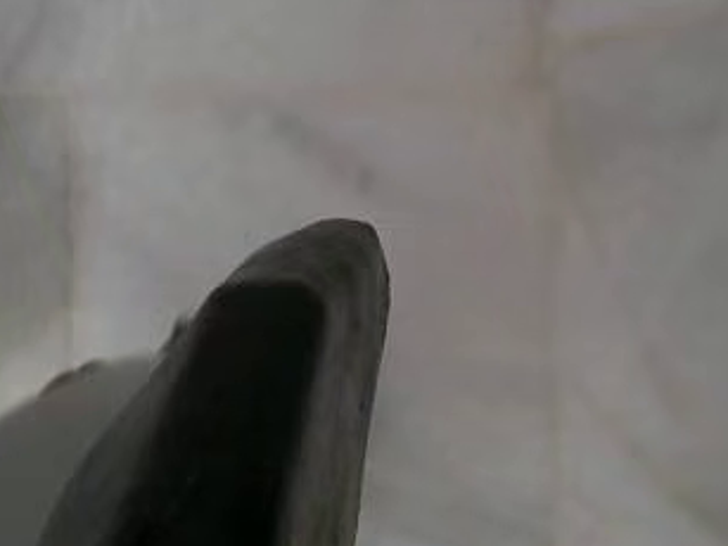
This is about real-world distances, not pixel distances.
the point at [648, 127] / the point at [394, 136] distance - 0.17 metres
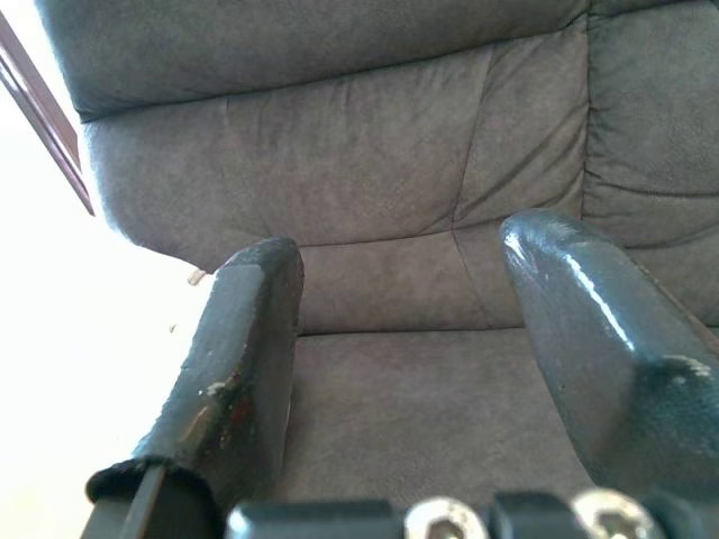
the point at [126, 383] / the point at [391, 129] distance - 0.36 metres
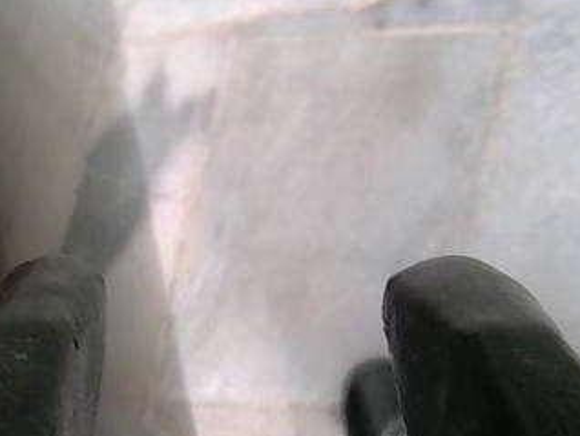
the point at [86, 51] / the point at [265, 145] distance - 0.20 metres
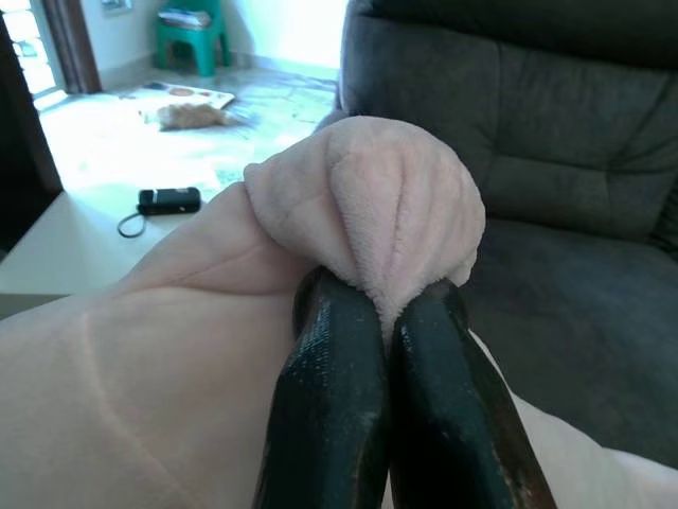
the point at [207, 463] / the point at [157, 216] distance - 0.90 metres
